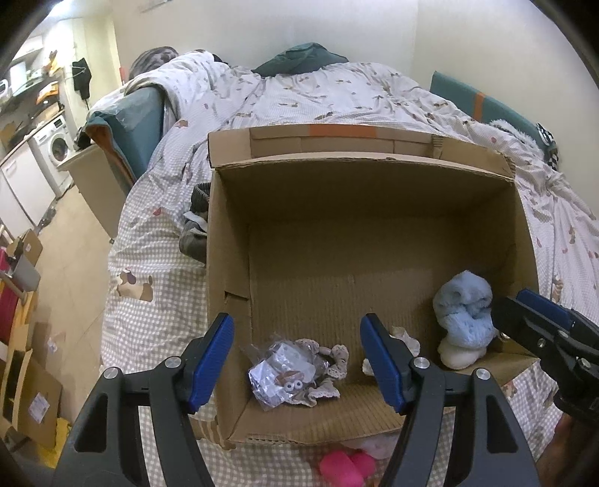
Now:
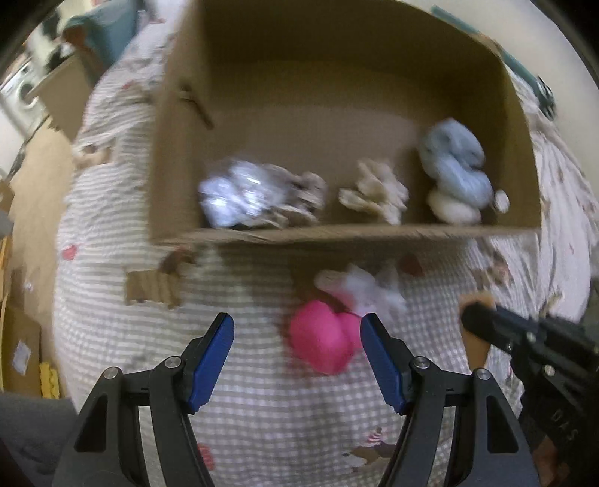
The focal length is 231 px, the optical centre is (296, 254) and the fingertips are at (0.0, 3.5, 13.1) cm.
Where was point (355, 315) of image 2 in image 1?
[368, 455]
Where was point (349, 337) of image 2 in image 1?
[364, 475]
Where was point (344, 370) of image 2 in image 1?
out of view
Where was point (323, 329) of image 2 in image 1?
[342, 472]
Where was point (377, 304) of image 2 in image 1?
[386, 449]
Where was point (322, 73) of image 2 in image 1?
[344, 233]
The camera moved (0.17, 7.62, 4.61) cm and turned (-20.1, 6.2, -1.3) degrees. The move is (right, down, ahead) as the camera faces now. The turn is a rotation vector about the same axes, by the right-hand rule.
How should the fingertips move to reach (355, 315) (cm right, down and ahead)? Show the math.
Match in image 1: (368, 455)
Lens distortion: too large to triangulate
Estimated depth: about 13.8 cm
Right of the camera: about 3.7 cm
Down from the camera: about 3.8 cm
From the fingertips = (right, down, depth) - fingertips = (3.7, 3.8, 13.8) - (0.0, 3.5, 13.1) = (3.7, 0.3, 0.7) cm
Between the fingers? maybe
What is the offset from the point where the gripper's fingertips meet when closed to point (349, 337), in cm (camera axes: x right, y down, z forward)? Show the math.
Match in image 1: (364, 475)
Lens distortion: too large to triangulate
Estimated depth: about 12.6 cm
Right of the camera: about 3.1 cm
Down from the camera: about 4.8 cm
From the fingertips = (right, down, depth) - fingertips = (3.1, 4.8, 12.6) - (0.0, 3.5, 13.1) = (3.1, 1.3, -0.5) cm
Between the fingers? maybe
